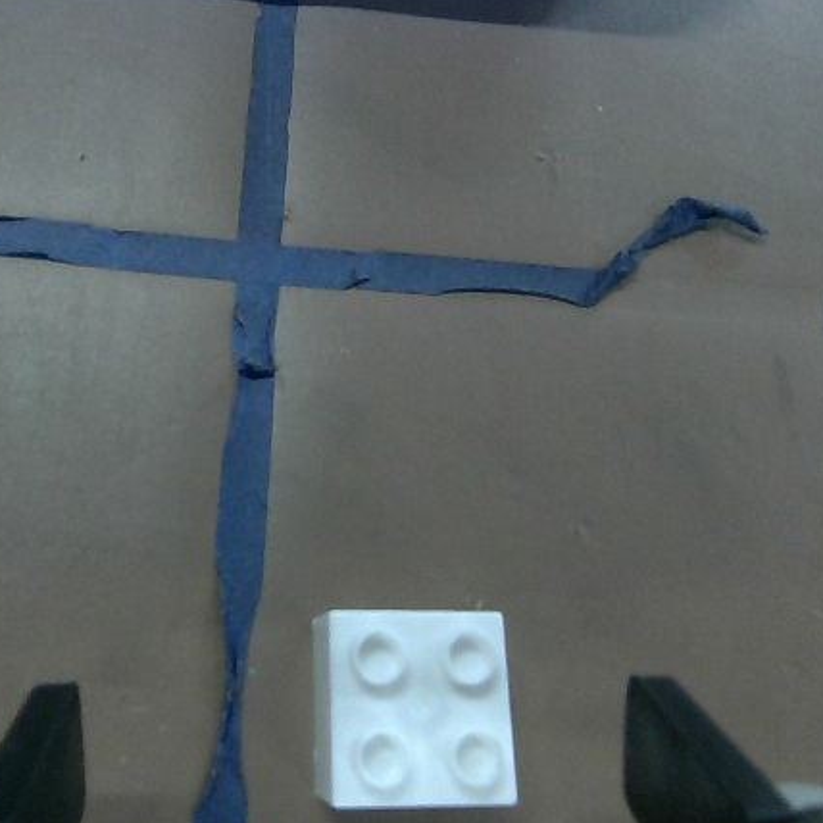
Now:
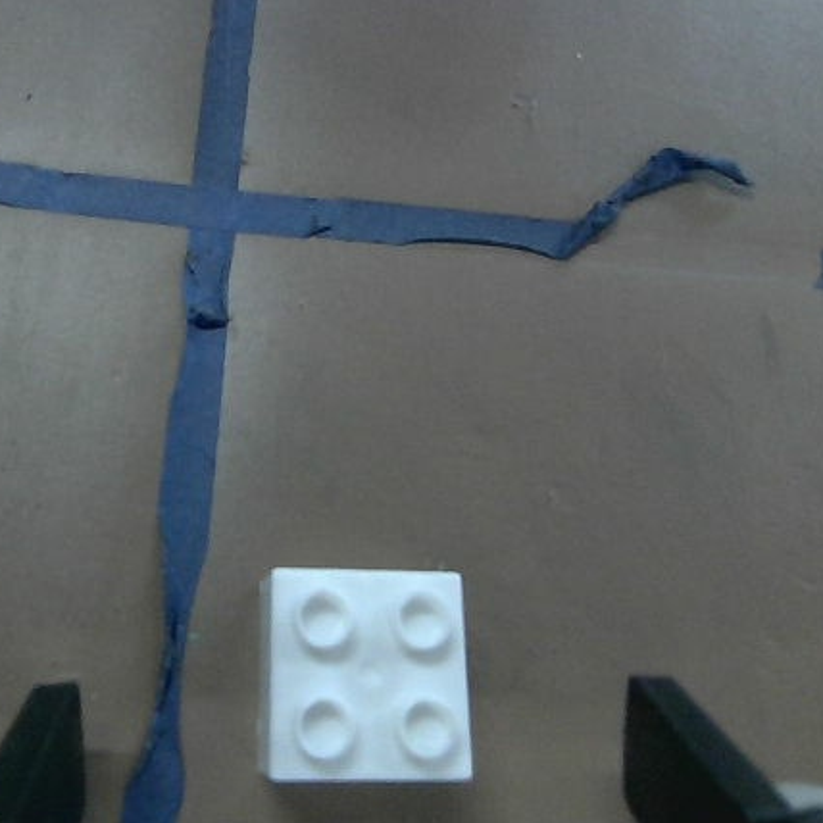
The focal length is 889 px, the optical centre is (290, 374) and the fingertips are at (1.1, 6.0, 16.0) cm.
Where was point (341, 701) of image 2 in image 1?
[397, 734]
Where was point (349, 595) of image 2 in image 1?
[401, 635]
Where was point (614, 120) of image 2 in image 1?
[634, 171]
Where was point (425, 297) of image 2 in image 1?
[460, 344]
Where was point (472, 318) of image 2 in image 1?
[504, 364]
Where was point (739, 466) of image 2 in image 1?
[756, 502]
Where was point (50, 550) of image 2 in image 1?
[117, 593]
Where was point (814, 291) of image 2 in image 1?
out of view
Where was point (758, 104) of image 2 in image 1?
[770, 154]
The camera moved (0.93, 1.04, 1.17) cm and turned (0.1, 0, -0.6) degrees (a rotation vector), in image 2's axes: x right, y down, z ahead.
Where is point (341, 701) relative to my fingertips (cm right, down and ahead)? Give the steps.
Same point in image 1: (397, 734)
Lens distortion: small
Corrected for the turn = (397, 734) rotated by (-0.1, 0, 0.6) degrees = (393, 737)
Parallax in x = 393 − 341 = 52 px
Pixels from centre = 393 − 290 = 103 px
Depth = (focal length × move right − pixels from centre × move ahead) ÷ parallax = (889 × 0.93 − 103 × 1.17) ÷ 52 = (826.77 − 120.51) ÷ 52 = 706.26 ÷ 52 = 13.6 cm
Right of the camera = (x − centre x) × depth ÷ focal length = (341 − 290) × 13.6 ÷ 889 = 0.8 cm
Down from the camera = (y − centre y) × depth ÷ focal length = (701 − 374) × 13.6 ÷ 889 = 5.0 cm
From the fingertips = (right, down, depth) − fingertips = (0.8, 5.0, 13.6) − (1.1, 6.0, 16.0) = (-0.3, -1.0, -2.4) cm
Is that point where the fingertips would close? maybe
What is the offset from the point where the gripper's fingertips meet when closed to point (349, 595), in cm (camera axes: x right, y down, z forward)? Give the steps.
Same point in image 1: (401, 635)
Lens distortion: small
Corrected for the turn = (401, 635) rotated by (-0.1, 0, 0.6) degrees = (398, 638)
Parallax in x = 398 − 349 = 49 px
Pixels from centre = 398 − 290 = 108 px
Depth = (focal length × move right − pixels from centre × move ahead) ÷ parallax = (889 × 0.93 − 108 × 1.17) ÷ 49 = (826.77 − 126.36) ÷ 49 = 700.41 ÷ 49 = 14.3 cm
Right of the camera = (x − centre x) × depth ÷ focal length = (349 − 290) × 14.3 ÷ 889 = 0.9 cm
Down from the camera = (y − centre y) × depth ÷ focal length = (595 − 374) × 14.3 ÷ 889 = 3.6 cm
From the fingertips = (right, down, depth) − fingertips = (0.9, 3.6, 14.3) − (1.1, 6.0, 16.0) = (-0.2, -2.4, -1.7) cm
Is that point where the fingertips would close? no
